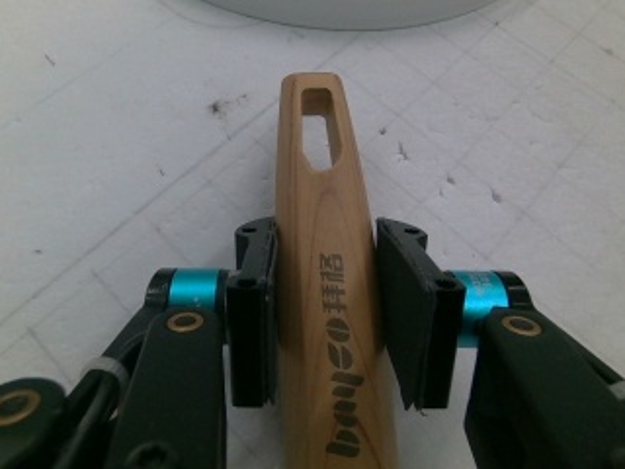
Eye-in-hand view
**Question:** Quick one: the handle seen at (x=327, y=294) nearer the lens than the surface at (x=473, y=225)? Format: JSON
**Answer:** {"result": true}

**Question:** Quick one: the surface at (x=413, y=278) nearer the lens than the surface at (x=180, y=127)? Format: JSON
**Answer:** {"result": true}

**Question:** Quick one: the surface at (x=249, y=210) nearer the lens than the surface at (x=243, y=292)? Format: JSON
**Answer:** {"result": false}

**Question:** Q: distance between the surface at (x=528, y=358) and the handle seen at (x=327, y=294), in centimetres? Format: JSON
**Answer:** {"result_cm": 3.4}

